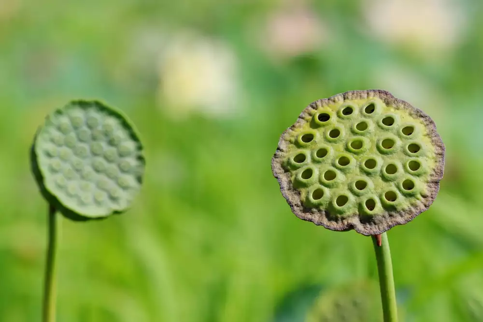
1. What is the distance between the camera and the lotus seed pod at <360, 162>?
572 mm
2. What is the distance between the camera and the thick green stalk at <50, 269>?
643 mm
3. What is the distance between the camera and the green stem at <386, 278>?
556 mm
4. What is the distance between the camera and pixel <72, 133>?
683 mm
